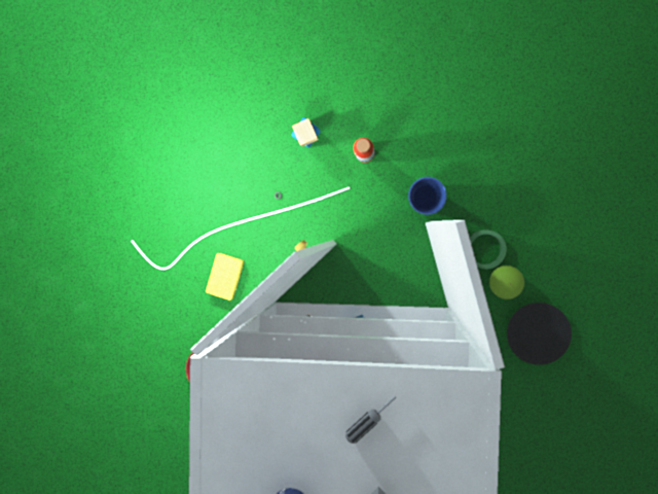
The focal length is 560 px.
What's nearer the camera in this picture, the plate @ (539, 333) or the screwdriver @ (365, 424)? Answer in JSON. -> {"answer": "screwdriver"}
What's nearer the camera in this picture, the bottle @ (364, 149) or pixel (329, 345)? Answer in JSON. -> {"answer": "pixel (329, 345)"}
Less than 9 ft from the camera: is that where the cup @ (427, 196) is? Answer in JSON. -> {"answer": true}
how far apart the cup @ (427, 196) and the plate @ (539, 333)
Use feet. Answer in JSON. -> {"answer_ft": 1.4}
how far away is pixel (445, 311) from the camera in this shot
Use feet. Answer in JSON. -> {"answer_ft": 4.6}
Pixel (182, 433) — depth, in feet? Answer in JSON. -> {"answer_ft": 4.9}
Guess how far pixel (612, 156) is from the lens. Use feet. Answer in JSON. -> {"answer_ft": 4.5}
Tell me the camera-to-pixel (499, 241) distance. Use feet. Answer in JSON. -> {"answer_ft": 4.5}
